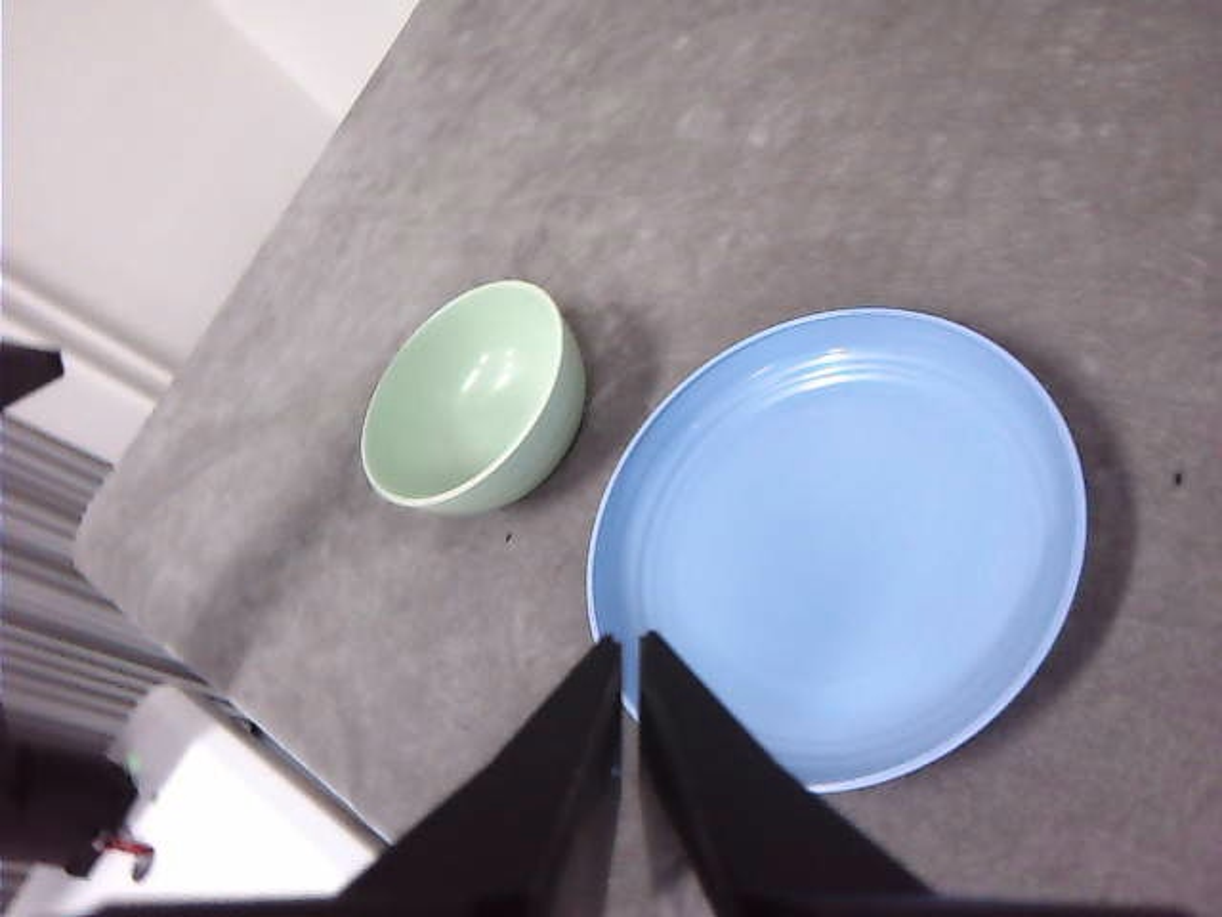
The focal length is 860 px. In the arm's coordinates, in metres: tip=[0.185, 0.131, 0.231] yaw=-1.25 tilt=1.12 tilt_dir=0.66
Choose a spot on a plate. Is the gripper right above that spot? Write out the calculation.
Plate: at (841, 537)
Spot straight below the gripper: (1016, 900)
Gap right in the picture ~ -0.030 m
Gap up in the picture ~ 0.131 m
Picture right, in the arm's axes = (cos(yaw), sin(yaw)) = (cos(-1.25), sin(-1.25)) = (0.315, -0.949)
Picture up, in the arm's axes = (-sin(yaw), cos(yaw)) = (0.949, 0.315)
Move = gap right * picture right + gap up * picture up = -0.030 * (0.315, -0.949) + 0.131 * (0.949, 0.315) = (0.115, 0.070) m
Target = tip + move = (0.185, 0.131) + (0.115, 0.070) = (0.300, 0.201) m
Length of the move = sqrt(0.115**2 + 0.070**2) = 0.135 m
Lined up (within 0.02 m)? 0.135 >= 0.02, so no
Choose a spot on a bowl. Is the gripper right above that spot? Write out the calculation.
Bowl: at (474, 400)
Spot straight below the gripper: (1016, 900)
Gap right in the picture ~ -0.238 m
Gap up in the picture ~ 0.292 m
Picture right, in the arm's axes = (cos(yaw), sin(yaw)) = (cos(-1.25), sin(-1.25)) = (0.315, -0.949)
Picture up, in the arm's axes = (-sin(yaw), cos(yaw)) = (0.949, 0.315)
Move = gap right * picture right + gap up * picture up = -0.238 * (0.315, -0.949) + 0.292 * (0.949, 0.315) = (0.202, 0.318) m
Target = tip + move = (0.185, 0.131) + (0.202, 0.318) = (0.387, 0.449) m
Length of the move = sqrt(0.202**2 + 0.318**2) = 0.377 m
Lined up (within 0.02 m)? 0.377 >= 0.02, so no
